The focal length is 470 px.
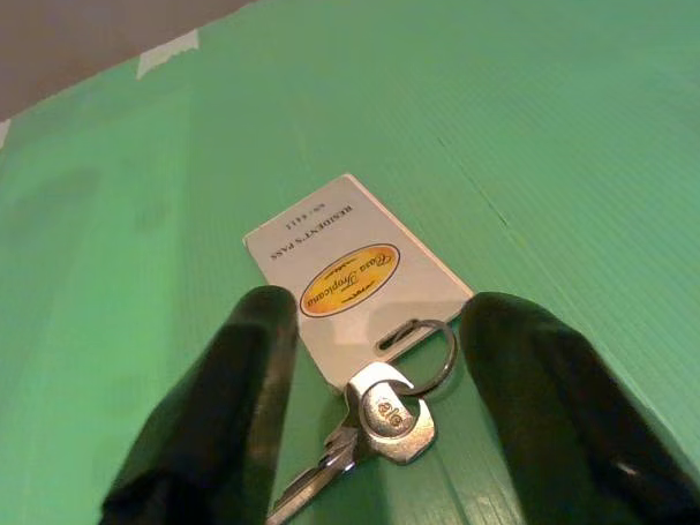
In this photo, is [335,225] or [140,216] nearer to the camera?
[335,225]

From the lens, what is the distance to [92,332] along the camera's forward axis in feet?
0.699

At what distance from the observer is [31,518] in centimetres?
16.6

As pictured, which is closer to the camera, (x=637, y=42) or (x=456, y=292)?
(x=456, y=292)

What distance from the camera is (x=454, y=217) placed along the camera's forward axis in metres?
0.180

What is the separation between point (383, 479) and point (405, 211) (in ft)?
0.340

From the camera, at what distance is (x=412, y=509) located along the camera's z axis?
11.7 cm

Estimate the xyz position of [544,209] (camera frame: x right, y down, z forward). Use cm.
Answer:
(7.1, -1.9, 17.0)

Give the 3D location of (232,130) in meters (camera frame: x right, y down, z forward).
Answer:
(-0.068, -0.076, 0.273)

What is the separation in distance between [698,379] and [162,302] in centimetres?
19.7

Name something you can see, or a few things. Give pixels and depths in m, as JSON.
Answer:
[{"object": "silver key", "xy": [381, 415], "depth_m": 0.125}, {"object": "white pass card", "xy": [352, 277], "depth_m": 0.167}]

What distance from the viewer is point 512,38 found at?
9.46 inches

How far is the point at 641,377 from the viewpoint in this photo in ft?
0.417

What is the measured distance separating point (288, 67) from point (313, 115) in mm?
62

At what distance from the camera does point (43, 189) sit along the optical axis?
12.27 inches

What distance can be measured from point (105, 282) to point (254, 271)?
86 mm

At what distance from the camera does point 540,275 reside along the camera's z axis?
15.4cm

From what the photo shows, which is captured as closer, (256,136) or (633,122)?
(633,122)
